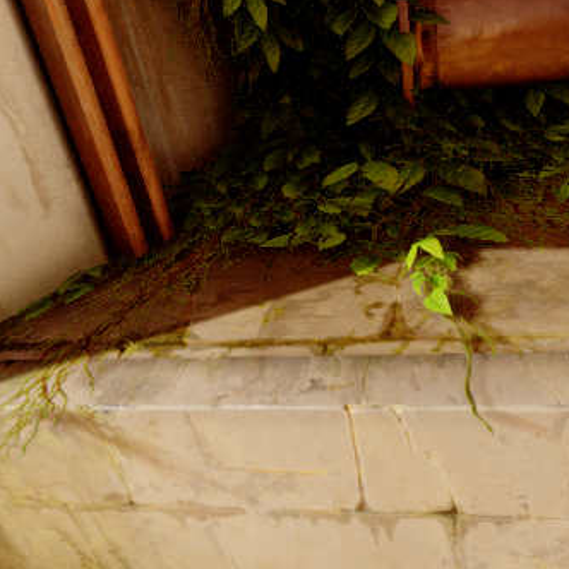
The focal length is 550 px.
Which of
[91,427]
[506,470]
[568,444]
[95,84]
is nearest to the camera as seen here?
[568,444]

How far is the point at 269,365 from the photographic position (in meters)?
1.27

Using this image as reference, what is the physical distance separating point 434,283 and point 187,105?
1276 mm

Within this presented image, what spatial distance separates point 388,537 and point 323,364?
1.48ft

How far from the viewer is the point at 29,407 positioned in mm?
1326

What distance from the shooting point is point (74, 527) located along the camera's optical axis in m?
1.56

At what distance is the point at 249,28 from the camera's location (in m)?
2.02

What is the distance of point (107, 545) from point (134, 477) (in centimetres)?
32

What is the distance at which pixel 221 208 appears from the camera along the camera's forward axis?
208 centimetres

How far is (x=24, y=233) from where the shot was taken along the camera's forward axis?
1.70 m

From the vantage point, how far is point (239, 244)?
1.85 metres

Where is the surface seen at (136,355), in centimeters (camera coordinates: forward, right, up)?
(143, -35, -17)

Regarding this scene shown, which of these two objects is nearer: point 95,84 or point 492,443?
point 492,443

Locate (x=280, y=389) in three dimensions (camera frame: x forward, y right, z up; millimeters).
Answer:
(1198, -1, -222)

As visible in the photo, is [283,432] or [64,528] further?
[64,528]

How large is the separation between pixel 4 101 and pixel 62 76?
17cm

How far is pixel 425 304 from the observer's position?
4.28 ft

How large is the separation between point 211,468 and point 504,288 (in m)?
0.83

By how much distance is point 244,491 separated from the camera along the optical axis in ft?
4.36

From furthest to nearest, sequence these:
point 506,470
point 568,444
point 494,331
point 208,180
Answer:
point 208,180
point 494,331
point 506,470
point 568,444

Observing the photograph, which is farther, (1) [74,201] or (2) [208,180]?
(2) [208,180]

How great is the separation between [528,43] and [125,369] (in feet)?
6.14

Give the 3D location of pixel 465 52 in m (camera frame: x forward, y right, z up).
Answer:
(2.07, 0.73, 0.93)
